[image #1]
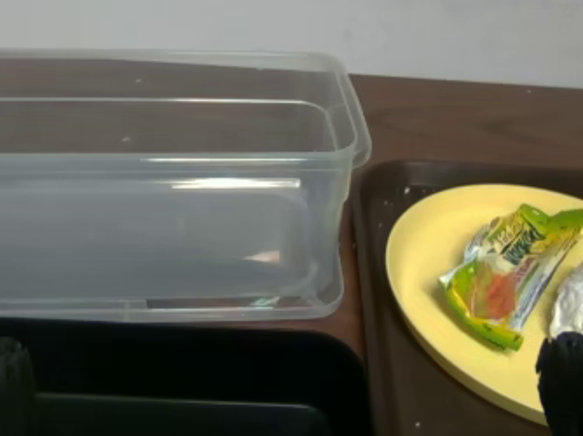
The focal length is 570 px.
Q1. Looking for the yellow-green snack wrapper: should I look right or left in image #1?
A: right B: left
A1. A

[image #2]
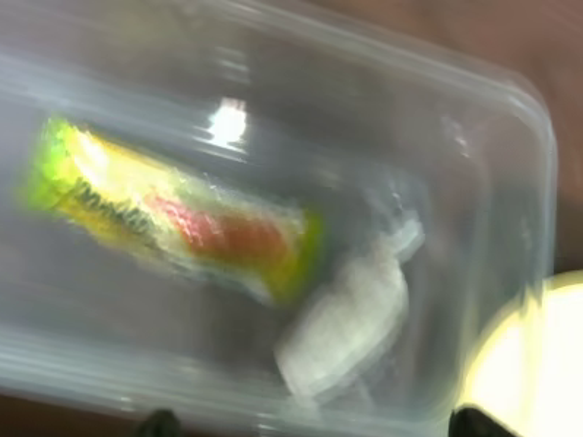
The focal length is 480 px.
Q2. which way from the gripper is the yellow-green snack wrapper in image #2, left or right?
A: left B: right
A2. A

